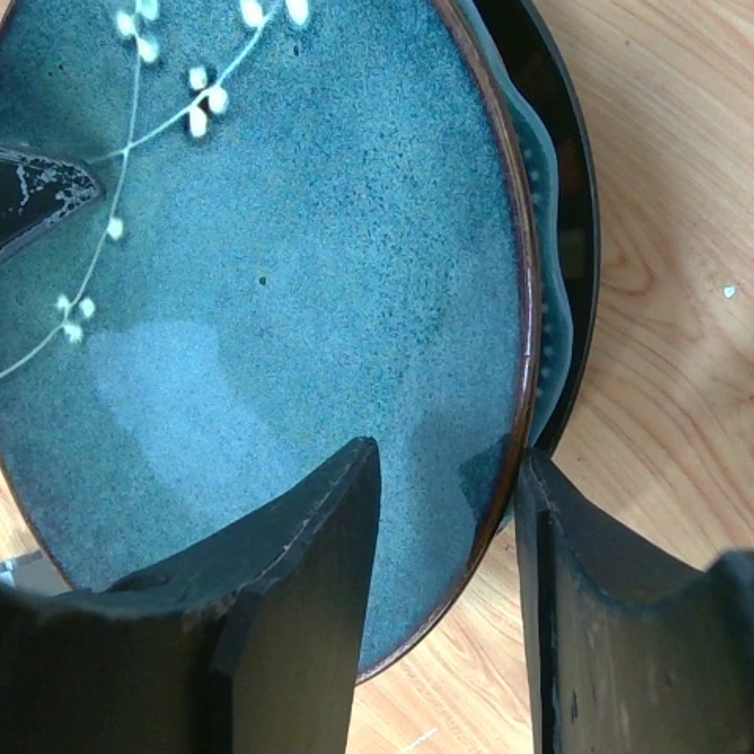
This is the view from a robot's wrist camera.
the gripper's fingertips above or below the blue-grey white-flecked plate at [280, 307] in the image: below
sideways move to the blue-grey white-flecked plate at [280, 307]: 0.045m left
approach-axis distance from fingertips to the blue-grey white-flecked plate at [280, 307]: 0.046m
